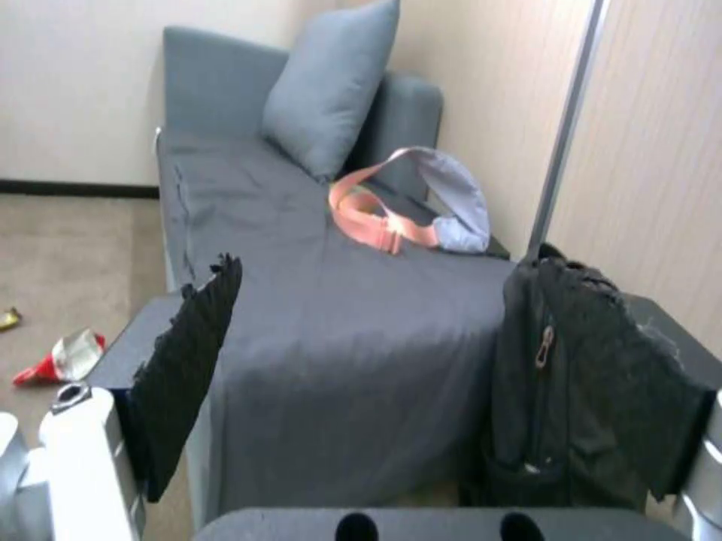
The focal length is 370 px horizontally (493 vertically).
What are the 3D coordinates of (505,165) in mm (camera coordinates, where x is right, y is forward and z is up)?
(381, 975, 215)

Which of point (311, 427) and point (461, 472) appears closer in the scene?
point (311, 427)

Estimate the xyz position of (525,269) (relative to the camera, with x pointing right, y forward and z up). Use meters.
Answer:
(0.270, 0.605, 0.004)

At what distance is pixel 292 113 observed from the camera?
1.300 m

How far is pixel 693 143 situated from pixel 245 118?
1.534 meters

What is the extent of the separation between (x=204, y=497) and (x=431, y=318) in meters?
0.387

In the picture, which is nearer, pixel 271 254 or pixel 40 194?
pixel 271 254

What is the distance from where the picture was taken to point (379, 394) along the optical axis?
533mm

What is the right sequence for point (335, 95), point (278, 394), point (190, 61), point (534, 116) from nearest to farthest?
1. point (278, 394)
2. point (534, 116)
3. point (335, 95)
4. point (190, 61)

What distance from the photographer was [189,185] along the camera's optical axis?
863 mm

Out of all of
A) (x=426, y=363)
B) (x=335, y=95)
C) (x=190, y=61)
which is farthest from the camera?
(x=190, y=61)

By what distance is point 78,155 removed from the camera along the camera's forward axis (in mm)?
1547

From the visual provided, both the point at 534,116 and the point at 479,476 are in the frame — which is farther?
the point at 534,116

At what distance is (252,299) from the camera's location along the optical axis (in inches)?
21.23

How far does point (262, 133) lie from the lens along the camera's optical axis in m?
1.623

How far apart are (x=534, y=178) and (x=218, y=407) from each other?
0.812 metres

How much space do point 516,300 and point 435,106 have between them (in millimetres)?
721

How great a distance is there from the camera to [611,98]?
0.724 meters

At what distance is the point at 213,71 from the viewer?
1.552 meters

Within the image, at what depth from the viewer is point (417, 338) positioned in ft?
1.844

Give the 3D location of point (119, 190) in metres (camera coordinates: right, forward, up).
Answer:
(-1.112, 1.660, 0.284)

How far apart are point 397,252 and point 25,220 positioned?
1415 millimetres

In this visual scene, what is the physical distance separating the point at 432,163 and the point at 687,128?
19.85 inches
